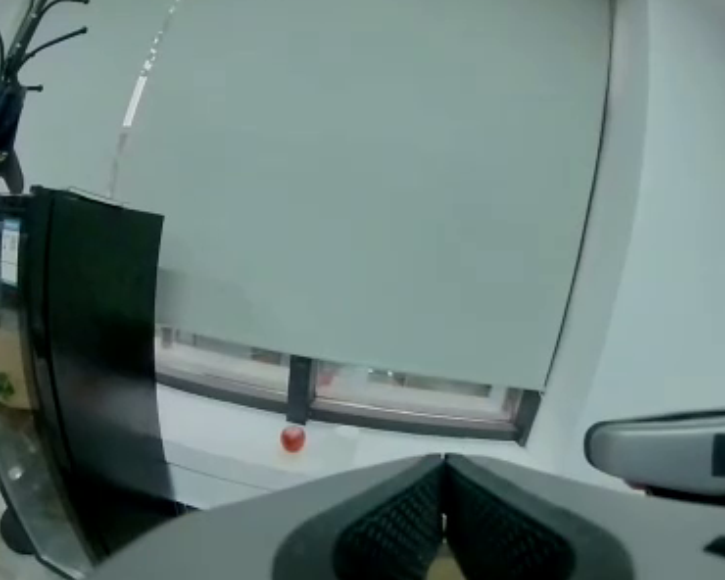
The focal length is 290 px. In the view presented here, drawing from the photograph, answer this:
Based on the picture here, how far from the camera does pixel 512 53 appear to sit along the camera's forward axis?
81.2 centimetres

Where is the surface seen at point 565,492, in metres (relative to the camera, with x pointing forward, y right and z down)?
(0.058, 0.053, 0.057)

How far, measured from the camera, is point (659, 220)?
62.6cm

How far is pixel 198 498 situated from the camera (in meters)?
0.876

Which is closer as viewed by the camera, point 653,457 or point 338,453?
point 653,457

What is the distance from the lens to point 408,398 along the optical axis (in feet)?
3.951

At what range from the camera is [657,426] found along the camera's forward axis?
0.274 feet

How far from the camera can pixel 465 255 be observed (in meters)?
0.893

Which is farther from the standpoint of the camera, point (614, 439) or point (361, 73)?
point (361, 73)

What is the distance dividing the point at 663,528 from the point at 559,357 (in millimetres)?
1110

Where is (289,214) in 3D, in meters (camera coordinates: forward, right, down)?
(0.930, -0.229, -0.231)

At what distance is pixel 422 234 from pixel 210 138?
765 millimetres

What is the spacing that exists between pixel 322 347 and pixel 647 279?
3.525 ft

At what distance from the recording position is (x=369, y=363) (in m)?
0.949

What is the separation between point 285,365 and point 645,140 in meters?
1.565

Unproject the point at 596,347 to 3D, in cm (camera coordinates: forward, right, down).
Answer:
(72.2, 72.1, 17.7)

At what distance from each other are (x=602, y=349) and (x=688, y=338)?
0.431 m

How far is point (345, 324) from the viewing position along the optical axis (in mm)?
944

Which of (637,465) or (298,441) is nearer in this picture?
(637,465)

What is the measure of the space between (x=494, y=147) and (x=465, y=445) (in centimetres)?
109.3

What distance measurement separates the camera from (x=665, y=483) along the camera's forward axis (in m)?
0.070
